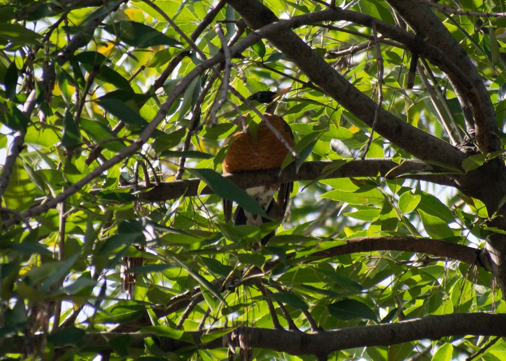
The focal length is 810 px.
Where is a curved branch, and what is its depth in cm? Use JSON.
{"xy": [334, 252], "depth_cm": 116.5}
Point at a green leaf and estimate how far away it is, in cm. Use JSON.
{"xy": [228, 191], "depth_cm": 83.2}
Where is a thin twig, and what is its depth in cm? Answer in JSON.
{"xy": [379, 89], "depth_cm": 96.4}
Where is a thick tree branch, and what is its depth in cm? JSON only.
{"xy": [304, 173], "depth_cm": 122.6}
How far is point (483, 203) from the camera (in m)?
1.236
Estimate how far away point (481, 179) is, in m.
1.231
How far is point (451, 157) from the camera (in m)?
1.185
